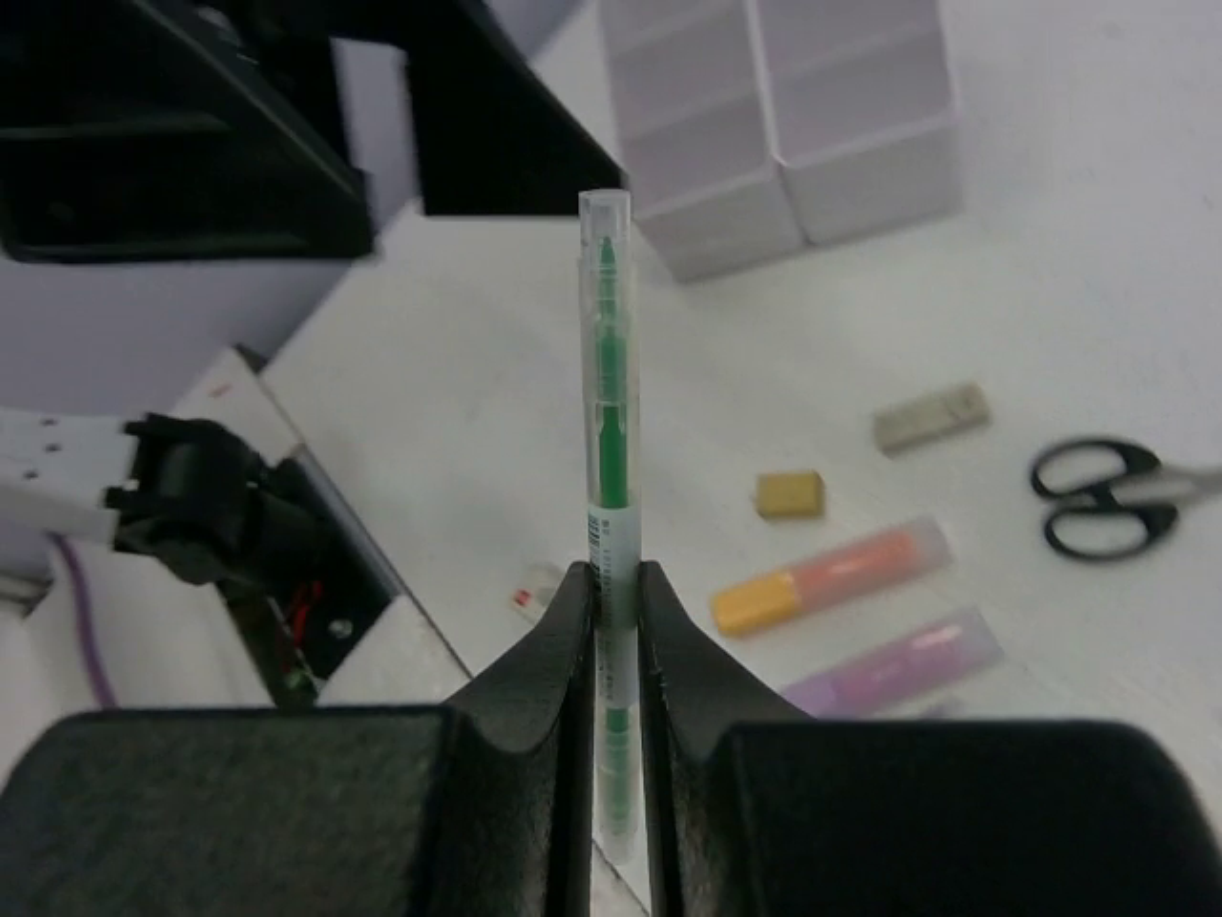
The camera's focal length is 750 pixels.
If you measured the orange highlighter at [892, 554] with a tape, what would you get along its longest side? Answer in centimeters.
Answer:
I make the orange highlighter at [892, 554] about 11.7 centimetres.
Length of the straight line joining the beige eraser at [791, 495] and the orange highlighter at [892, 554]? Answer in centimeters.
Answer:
It comes to 6.1 centimetres.
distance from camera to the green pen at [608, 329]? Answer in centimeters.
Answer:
The green pen at [608, 329] sits about 11.2 centimetres away.
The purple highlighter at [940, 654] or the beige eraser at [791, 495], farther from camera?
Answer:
The farther one is the beige eraser.
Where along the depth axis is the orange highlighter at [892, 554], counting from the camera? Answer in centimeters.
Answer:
Somewhere near 35.6 centimetres.
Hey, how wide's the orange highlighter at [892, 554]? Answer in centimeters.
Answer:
I'd estimate 2.5 centimetres.
